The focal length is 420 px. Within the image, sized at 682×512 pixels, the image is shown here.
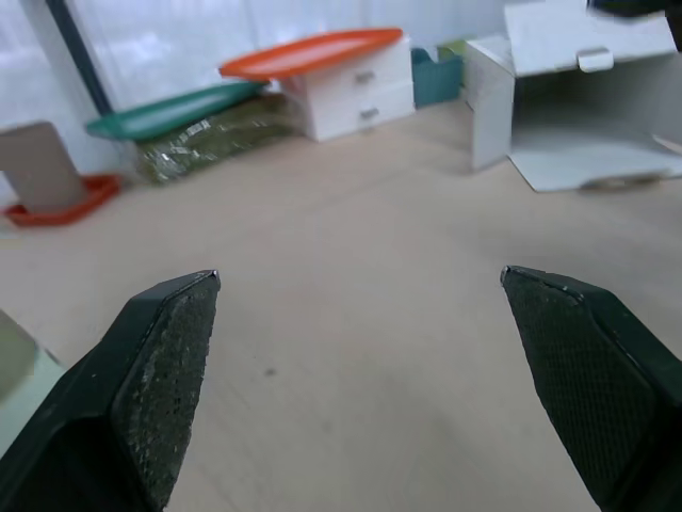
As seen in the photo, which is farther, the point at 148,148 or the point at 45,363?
the point at 148,148

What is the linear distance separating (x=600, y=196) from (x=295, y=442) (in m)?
0.312

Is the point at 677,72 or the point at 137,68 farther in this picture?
the point at 137,68

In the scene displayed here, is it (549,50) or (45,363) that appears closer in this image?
(45,363)

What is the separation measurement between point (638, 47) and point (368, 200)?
0.942ft

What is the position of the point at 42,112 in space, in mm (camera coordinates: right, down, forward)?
(-484, -230, 665)

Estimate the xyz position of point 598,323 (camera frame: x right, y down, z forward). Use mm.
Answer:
(42, 11, 68)

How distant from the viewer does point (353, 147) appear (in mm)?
543

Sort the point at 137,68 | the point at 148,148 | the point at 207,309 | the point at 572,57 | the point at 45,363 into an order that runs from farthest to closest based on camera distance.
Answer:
the point at 137,68, the point at 148,148, the point at 572,57, the point at 45,363, the point at 207,309

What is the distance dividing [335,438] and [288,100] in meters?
0.494

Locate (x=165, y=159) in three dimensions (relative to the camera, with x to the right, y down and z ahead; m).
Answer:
(-0.213, -0.116, 0.503)

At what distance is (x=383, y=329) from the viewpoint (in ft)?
0.833

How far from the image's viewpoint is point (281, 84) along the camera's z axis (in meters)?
0.574

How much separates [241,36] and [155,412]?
847mm

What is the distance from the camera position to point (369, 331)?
0.254 metres

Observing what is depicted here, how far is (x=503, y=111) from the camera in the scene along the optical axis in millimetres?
412

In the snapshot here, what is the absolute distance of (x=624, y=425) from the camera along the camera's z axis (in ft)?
0.205

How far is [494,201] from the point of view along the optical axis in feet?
1.205

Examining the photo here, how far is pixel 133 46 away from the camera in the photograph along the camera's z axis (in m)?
0.696

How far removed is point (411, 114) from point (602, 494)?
23.98 inches

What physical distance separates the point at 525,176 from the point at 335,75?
285mm

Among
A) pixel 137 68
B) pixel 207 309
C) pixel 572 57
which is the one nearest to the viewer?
pixel 207 309

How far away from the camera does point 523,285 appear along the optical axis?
94mm
